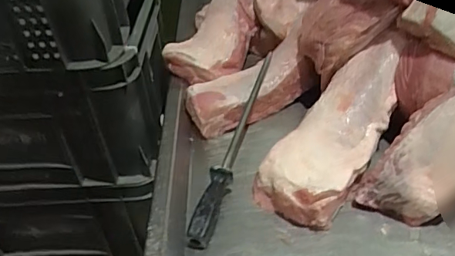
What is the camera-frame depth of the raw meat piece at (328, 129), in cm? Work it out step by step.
Opposite edges: (389, 40), (273, 211)
Real size across the view ≈ 32.6 cm
Size in the image = sqrt((389 - 273)^2 + (211 - 40)^2) = 207 px
Focal length ≈ 490 px
Depth = focal length * real size / size in the image = 490 * 32.6 / 207 = 77.2 cm
